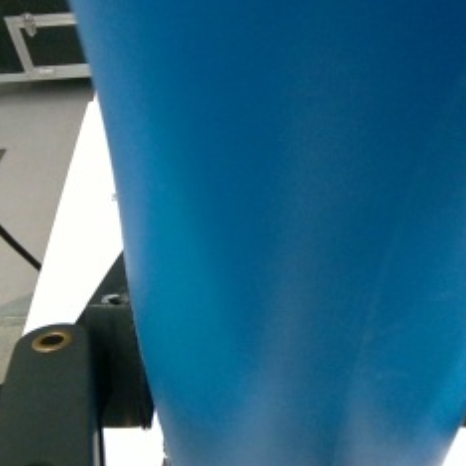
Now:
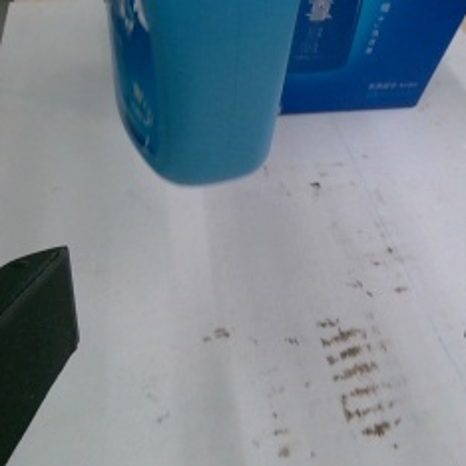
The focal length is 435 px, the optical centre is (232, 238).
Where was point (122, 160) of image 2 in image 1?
hidden
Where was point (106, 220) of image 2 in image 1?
hidden
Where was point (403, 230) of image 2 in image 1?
out of view
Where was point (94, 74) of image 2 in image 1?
hidden
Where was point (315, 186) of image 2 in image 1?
hidden
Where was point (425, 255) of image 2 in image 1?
out of view
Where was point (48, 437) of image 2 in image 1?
out of view
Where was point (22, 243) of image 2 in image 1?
hidden
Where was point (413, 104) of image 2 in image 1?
out of view
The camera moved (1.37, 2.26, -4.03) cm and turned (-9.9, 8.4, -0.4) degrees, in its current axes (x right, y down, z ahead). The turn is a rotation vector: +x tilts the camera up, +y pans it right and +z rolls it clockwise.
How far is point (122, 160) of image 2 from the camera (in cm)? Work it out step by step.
Match in image 1: hidden, so can't triangulate
Depth: about 34.3 cm
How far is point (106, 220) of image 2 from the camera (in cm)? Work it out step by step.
Match in image 1: hidden, so can't triangulate
Depth: about 31.0 cm
